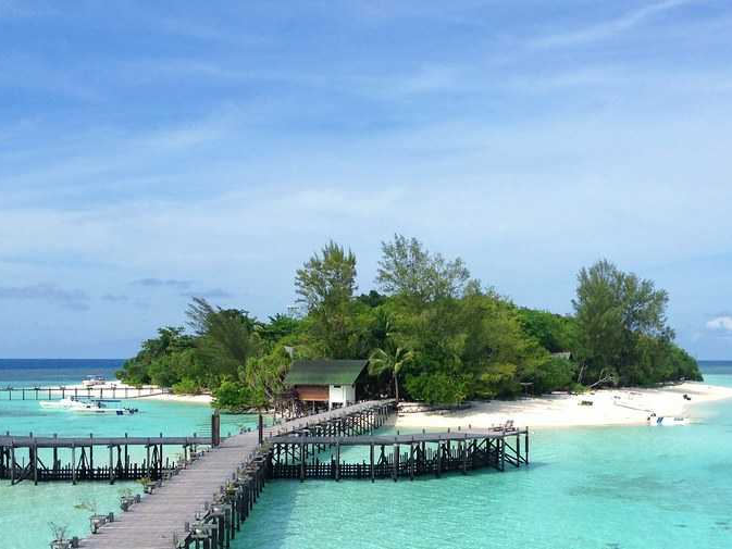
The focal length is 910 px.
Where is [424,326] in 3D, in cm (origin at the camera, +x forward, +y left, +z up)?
(6197, -400, -357)

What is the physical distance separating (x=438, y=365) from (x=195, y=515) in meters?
38.8

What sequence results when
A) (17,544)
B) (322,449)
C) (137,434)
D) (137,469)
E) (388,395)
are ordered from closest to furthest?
(17,544) → (137,469) → (322,449) → (137,434) → (388,395)

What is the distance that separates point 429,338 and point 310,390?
8.77 meters

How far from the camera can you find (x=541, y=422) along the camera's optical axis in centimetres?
6030

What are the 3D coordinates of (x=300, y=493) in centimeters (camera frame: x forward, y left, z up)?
(3536, 250, -843)

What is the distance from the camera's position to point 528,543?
88.6 feet

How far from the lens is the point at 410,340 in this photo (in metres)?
62.7

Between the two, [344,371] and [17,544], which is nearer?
[17,544]

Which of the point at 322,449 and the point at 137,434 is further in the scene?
the point at 137,434

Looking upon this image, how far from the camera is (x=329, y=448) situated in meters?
48.8

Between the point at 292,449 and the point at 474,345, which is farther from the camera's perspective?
the point at 474,345

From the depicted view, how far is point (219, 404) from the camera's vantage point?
69.5 m

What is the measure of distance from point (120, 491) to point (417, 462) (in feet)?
40.6

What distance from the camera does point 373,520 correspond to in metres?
30.1

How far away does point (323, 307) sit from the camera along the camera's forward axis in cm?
7000

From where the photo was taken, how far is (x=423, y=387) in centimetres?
6200

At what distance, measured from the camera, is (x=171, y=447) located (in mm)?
48104

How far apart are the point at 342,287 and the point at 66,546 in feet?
165

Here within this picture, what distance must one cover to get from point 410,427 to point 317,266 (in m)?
18.0

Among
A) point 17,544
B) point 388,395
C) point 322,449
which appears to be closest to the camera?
point 17,544

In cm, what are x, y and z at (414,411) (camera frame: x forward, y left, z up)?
(6384, -344, -961)

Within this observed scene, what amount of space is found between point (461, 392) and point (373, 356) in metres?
7.63
